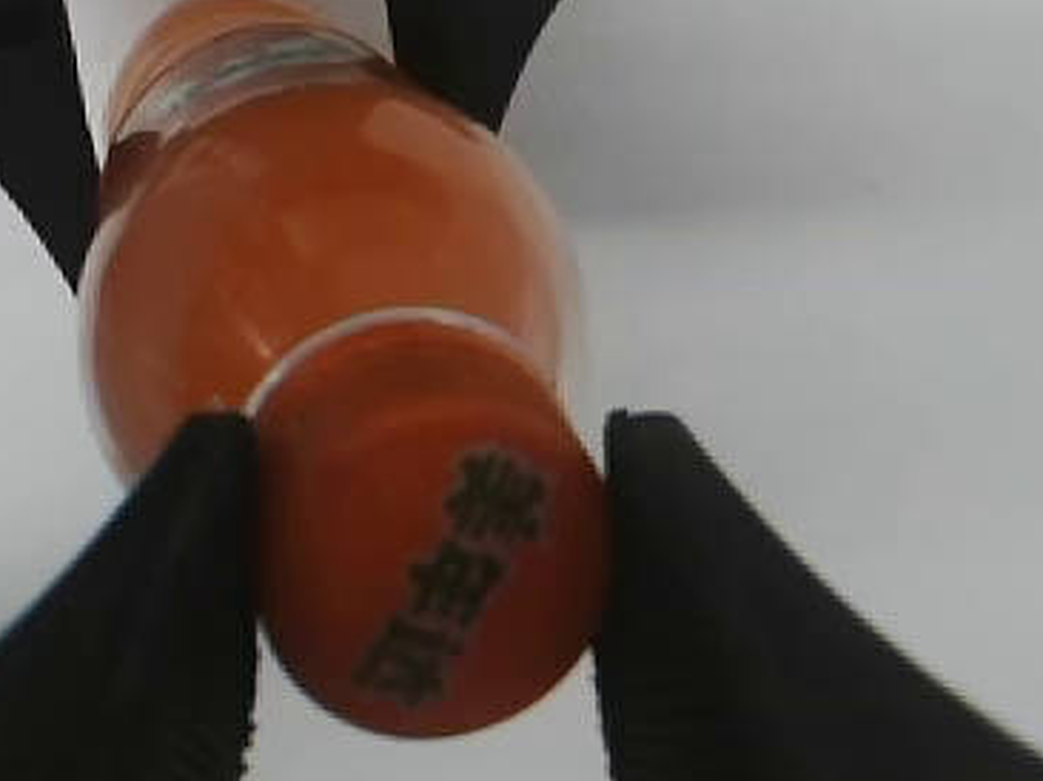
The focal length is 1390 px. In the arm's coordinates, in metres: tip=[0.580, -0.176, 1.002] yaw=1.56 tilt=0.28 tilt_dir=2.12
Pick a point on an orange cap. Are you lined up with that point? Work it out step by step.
Orange cap: pixel (434, 560)
Where the gripper would land: (435, 532)
Gap right in the image ≈ -0.003 m
Gap up in the image ≈ 0.006 m (measured in the arm's xy plane; from this camera angle, the point appears below the landing spot)
Image right, in the arm's axes = (cos(yaw), sin(yaw)) = (cos(1.56), sin(1.56)) = (0.011, 1.000)
Image up, in the arm's axes = (-sin(yaw), cos(yaw)) = (-1.000, 0.011)
Move = gap right × image right + gap up × image up = -0.003 × (0.011, 1.000) + 0.006 × (-1.000, 0.011) = (-0.006, -0.003) m
New position = tip + move = (0.580, -0.176) + (-0.006, -0.003) = (0.574, -0.179) m
Distance to move = √((-0.006)² + (-0.003)²) = 0.007 m
Lined up (within 0.02 m)? 0.007 < 0.02, so yes
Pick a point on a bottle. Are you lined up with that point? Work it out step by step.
Bottle: pixel (326, 232)
Where the gripper would land: (435, 532)
Gap right in the image ≈ -0.003 m
Gap up in the image ≈ 0.020 m
Image right, in the arm's axes = (cos(yaw), sin(yaw)) = (cos(1.56), sin(1.56)) = (0.011, 1.000)
Image up, in the arm's axes = (-sin(yaw), cos(yaw)) = (-1.000, 0.011)
Move = gap right × image right + gap up × image up = -0.003 × (0.011, 1.000) + 0.020 × (-1.000, 0.011) = (-0.020, -0.003) m
New position = tip + move = (0.580, -0.176) + (-0.020, -0.003) = (0.560, -0.179) m
Distance to move = √((-0.020)² + (-0.003)²) = 0.02022 m
Lined up (within 0.02 m)? 0.02022 ≥ 0.02, so no
